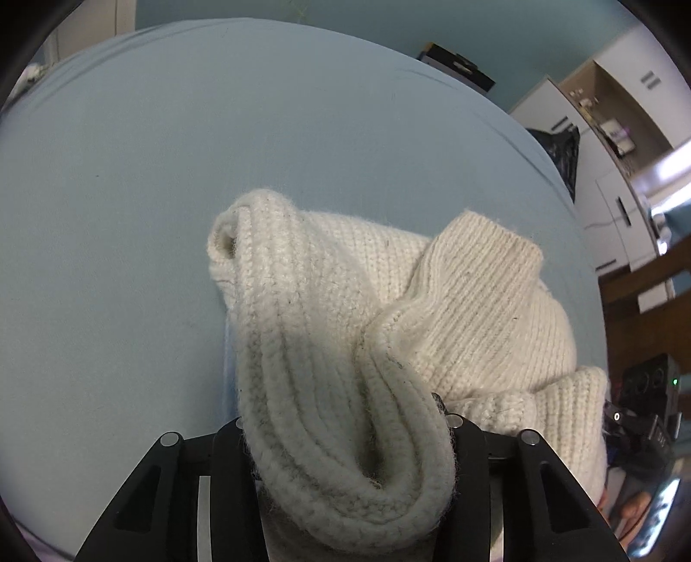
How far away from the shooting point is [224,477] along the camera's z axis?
2.28 inches

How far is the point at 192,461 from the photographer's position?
67mm

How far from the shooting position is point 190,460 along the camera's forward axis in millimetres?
67

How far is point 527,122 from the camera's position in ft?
3.511

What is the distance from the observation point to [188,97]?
203mm
